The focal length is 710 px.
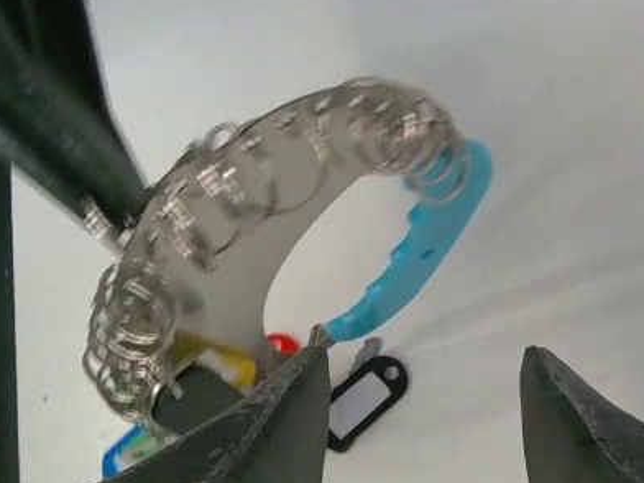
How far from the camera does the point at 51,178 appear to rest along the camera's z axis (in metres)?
0.161

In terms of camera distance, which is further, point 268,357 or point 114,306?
point 268,357

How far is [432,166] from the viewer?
0.192 metres

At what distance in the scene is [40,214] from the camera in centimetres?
38.9

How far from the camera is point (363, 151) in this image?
17.1cm

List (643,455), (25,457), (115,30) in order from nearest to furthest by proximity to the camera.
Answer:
(643,455), (25,457), (115,30)

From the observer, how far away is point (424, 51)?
0.377 metres

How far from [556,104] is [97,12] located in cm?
27.1

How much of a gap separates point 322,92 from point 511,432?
181 mm

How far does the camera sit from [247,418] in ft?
0.339

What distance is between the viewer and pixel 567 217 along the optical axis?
318 millimetres

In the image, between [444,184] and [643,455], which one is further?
[444,184]

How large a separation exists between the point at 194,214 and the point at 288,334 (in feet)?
0.559

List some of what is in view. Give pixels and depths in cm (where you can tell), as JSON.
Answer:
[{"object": "keyring", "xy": [239, 239]}, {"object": "black-framed tag", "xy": [362, 398], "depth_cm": 30.4}]

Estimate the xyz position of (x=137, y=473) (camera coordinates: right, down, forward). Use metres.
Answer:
(-0.021, 0.027, 0.085)

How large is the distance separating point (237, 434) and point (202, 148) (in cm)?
8.4

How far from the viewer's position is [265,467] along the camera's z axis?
0.090 m

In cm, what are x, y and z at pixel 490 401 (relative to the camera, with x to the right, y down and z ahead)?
(7.2, 6.8, 29.2)
